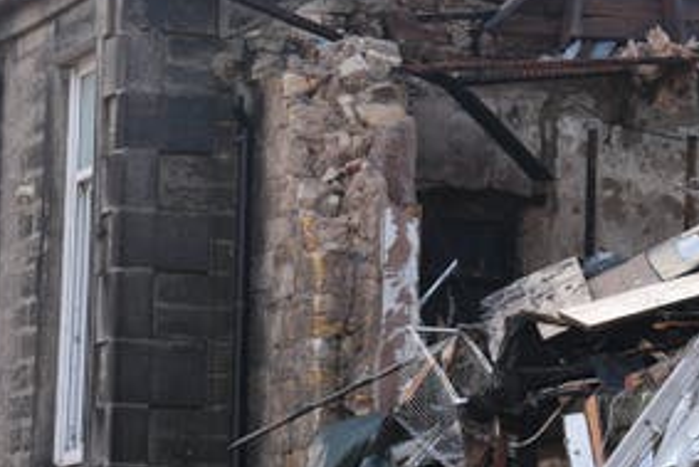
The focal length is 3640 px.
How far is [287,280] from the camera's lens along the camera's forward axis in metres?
19.5

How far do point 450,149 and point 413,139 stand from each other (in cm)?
105

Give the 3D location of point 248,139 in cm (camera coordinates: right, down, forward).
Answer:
(-56, -52, 2008)

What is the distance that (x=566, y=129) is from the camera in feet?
66.2

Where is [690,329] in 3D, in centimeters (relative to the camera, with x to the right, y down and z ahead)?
(150, 42, 1597)

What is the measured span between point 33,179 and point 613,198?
3.79 m

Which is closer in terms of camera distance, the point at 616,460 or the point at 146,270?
the point at 616,460

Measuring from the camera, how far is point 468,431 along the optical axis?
55.1ft

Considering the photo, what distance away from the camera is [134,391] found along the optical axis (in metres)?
20.0

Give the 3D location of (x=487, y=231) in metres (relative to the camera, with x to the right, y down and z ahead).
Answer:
(0.77, -0.01, 20.24)

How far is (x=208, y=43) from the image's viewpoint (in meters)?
20.3

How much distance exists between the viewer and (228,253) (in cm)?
2023

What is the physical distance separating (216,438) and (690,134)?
10.2 feet

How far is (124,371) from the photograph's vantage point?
20.0m

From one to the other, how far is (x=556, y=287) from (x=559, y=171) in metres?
2.33

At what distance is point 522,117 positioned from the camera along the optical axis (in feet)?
66.0

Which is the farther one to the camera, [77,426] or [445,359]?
[77,426]

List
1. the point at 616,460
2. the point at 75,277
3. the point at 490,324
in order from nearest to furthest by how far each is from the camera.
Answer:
1. the point at 616,460
2. the point at 490,324
3. the point at 75,277

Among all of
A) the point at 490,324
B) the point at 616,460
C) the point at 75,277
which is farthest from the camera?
the point at 75,277

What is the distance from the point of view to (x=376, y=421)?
58.1 feet

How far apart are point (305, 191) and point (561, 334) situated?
289 centimetres

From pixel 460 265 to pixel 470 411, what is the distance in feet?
11.3
